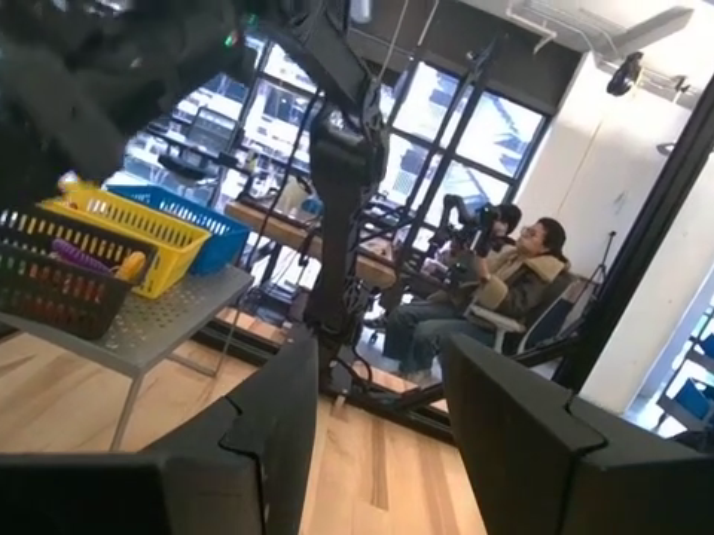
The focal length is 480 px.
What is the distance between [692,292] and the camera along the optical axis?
376.5 centimetres

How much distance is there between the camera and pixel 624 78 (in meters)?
3.897

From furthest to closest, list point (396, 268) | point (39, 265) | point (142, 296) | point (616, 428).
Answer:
point (396, 268) > point (142, 296) > point (39, 265) > point (616, 428)

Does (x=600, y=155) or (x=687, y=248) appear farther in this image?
(x=600, y=155)

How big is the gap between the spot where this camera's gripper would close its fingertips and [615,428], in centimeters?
5.3

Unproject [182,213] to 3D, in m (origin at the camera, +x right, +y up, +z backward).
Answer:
(-0.226, 0.070, -0.615)

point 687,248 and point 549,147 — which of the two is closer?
point 687,248

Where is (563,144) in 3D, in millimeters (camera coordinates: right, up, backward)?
(1762, 1051, -4175)

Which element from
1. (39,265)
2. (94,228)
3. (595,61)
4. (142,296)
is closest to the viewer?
(39,265)

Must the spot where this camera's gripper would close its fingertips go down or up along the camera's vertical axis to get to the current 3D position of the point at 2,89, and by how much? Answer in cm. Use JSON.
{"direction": "up", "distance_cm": 8.6}

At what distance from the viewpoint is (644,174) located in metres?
4.106

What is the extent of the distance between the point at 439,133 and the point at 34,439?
13.484 feet

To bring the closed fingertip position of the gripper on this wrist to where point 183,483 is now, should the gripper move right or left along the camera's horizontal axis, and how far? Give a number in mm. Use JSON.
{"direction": "left", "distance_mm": 20}

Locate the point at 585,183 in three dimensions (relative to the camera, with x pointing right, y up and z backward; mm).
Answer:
(1957, 721, -4185)

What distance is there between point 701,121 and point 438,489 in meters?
0.594

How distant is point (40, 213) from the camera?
1.276 ft

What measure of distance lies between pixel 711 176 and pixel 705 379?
5.067 feet

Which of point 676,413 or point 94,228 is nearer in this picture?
point 94,228

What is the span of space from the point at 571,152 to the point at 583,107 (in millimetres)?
377

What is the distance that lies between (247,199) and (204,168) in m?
1.900

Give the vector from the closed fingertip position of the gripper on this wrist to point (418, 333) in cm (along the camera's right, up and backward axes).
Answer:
(31.8, -33.0, -245.2)

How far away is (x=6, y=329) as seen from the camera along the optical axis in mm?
556

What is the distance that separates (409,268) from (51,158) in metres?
2.469

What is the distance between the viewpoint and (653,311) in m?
3.828

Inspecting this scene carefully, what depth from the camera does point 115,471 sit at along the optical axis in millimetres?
34

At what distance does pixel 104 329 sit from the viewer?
0.342 meters

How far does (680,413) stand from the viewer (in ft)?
12.268
